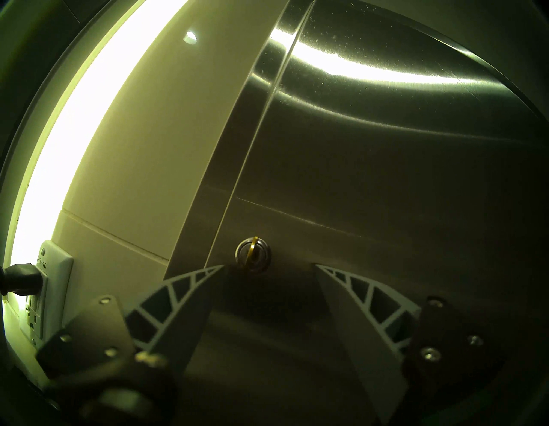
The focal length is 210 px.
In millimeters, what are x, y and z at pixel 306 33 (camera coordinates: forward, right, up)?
(165, 32, 158)

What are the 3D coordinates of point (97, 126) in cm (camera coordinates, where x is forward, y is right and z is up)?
(16.5, -15.7, 7.7)

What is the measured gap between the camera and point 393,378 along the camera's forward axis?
2.11 inches

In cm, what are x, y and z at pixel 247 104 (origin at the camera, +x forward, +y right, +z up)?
(15.4, -1.7, 8.0)

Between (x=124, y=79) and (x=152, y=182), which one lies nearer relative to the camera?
(x=152, y=182)

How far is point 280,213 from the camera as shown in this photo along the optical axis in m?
0.136

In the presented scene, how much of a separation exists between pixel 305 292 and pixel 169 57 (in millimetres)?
232

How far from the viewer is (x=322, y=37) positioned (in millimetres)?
164

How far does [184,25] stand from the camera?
182mm

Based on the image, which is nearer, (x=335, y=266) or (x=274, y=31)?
(x=335, y=266)

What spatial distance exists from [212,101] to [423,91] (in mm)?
173

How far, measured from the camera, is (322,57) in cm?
15.9

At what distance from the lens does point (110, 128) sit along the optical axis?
163mm

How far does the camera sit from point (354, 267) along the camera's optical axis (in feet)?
0.418

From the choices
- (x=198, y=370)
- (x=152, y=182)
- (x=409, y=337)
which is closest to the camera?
(x=409, y=337)

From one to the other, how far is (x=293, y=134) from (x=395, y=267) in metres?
0.113

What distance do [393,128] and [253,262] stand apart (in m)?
0.138

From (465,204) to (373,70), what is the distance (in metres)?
0.126

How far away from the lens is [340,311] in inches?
3.72

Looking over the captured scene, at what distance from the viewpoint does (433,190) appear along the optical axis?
0.133m

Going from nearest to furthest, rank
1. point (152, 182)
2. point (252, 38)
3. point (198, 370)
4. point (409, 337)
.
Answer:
point (409, 337) → point (198, 370) → point (152, 182) → point (252, 38)

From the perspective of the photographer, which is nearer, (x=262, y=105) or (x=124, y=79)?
(x=262, y=105)

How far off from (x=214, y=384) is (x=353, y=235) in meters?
0.132
